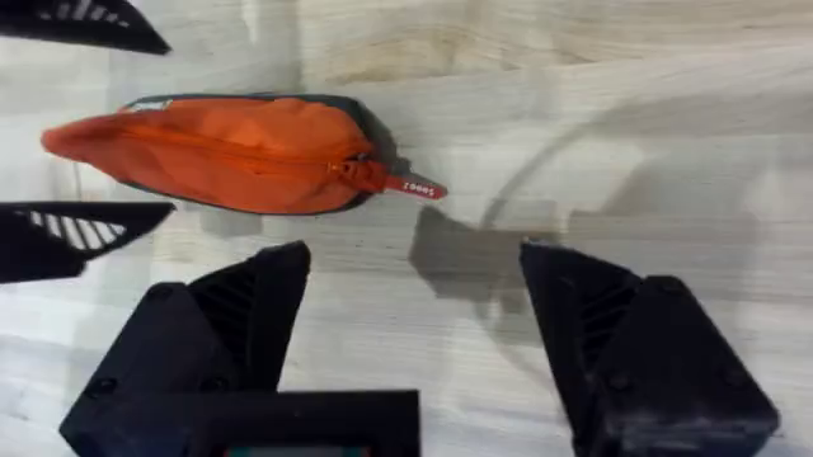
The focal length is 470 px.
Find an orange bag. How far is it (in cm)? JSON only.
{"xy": [255, 154], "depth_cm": 25.9}
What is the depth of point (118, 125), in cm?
27.7
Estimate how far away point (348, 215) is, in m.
0.338
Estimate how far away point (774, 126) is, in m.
0.244
